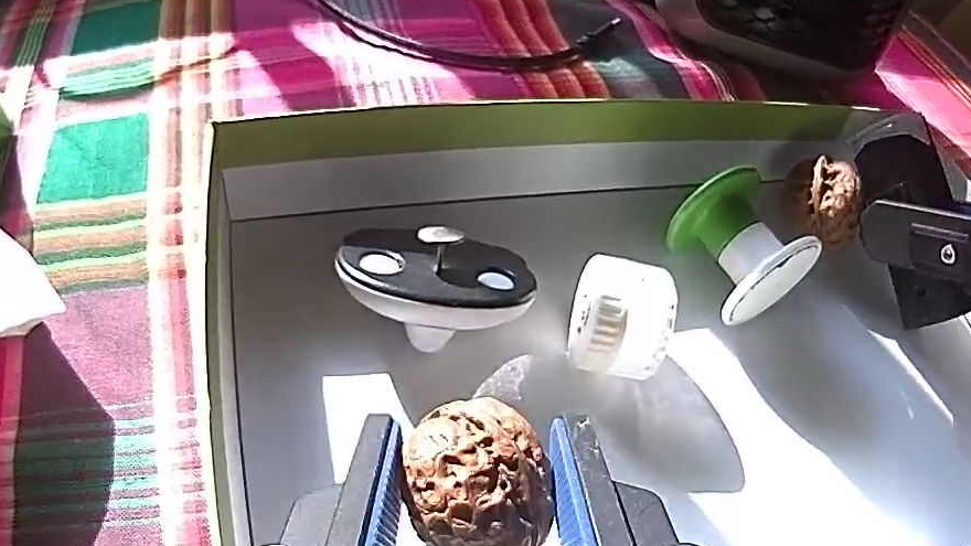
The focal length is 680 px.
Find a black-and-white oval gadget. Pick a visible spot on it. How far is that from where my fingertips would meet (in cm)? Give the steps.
Where the fingertips would meet: at (472, 438), depth ≈ 13.1 cm
Black-and-white oval gadget: at (437, 277), depth ≈ 14.8 cm
Ahead = object depth - fingertip depth = 14.8 - 13.1 = 1.7 cm
Right of the fingertips ≈ -0.8 cm
Down from the fingertips ≈ -3.1 cm
Total distance = √(ahead² + right² + down²) = √(1.7² + (-0.8)² + (-3.1)²) = 3.6 cm
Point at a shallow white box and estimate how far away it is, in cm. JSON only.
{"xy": [255, 216], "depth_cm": 17.5}
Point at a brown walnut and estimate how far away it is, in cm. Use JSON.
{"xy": [476, 483], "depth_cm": 10.6}
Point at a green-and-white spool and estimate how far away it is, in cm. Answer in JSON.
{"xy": [740, 238], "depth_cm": 16.9}
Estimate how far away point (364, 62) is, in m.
0.230
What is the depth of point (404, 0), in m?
0.265
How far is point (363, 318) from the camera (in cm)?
16.2
